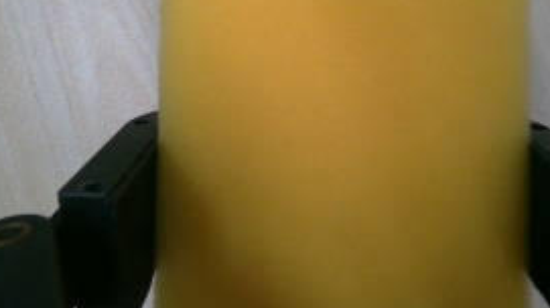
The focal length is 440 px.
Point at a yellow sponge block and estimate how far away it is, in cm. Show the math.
Position in the image: (344, 57)
Opposite edges: (161, 130), (526, 130)
Size in the image = 526 - 161 = 365 px
Physical size: about 6.6 cm
Depth = focal length * physical size / size in the image = 440 * 6.6 / 365 = 8.0 cm
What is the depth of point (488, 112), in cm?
7.7
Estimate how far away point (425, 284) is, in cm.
7.9
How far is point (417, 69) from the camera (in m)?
0.08
